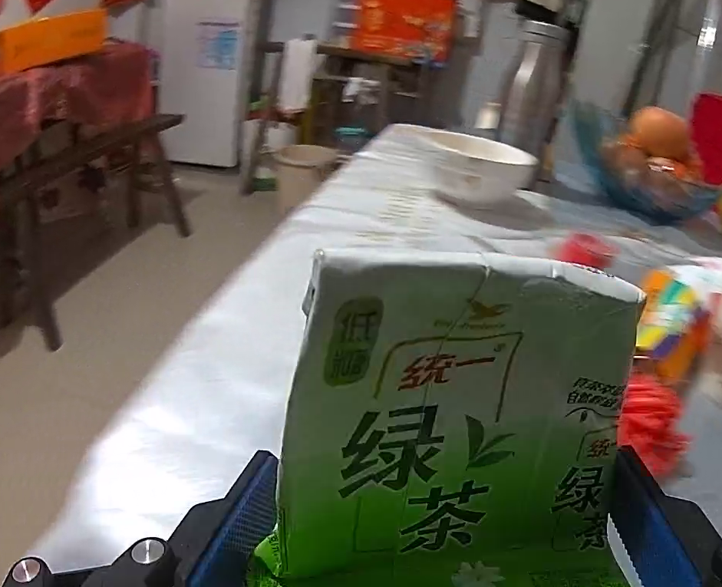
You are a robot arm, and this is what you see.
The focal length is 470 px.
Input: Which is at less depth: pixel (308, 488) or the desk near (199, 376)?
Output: pixel (308, 488)
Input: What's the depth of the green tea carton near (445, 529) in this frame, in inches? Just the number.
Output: 3.5
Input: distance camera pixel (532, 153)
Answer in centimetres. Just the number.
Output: 53.0
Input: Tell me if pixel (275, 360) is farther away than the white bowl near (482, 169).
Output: No.
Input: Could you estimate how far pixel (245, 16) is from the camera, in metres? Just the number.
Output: 2.066
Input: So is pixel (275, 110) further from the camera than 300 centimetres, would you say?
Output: No.
